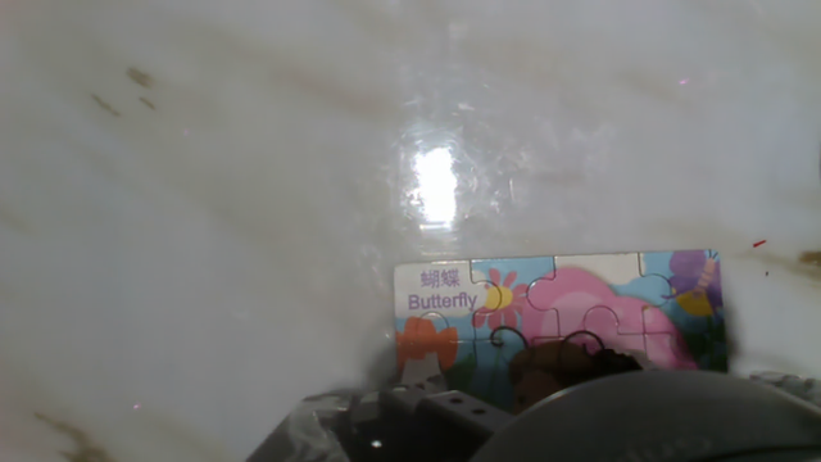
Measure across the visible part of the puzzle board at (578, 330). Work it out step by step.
Physical size ≈ 12.1 cm
Endpoints: (396, 338), (724, 324)
Size in pixels = √((724 − 396)² + (338 − 324)²) = 328 px
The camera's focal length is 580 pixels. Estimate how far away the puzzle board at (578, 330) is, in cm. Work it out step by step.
Distance from the camera = focal length × physical size ÷ size in pixels = 580 × 12.1 ÷ 328 = 21.4 cm
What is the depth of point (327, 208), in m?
0.22
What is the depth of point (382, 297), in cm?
21.8
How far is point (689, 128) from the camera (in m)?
0.22
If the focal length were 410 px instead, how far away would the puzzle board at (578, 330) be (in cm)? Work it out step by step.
Distance from the camera = focal length × physical size ÷ size in pixels = 410 × 12.1 ÷ 328 = 15.1 cm
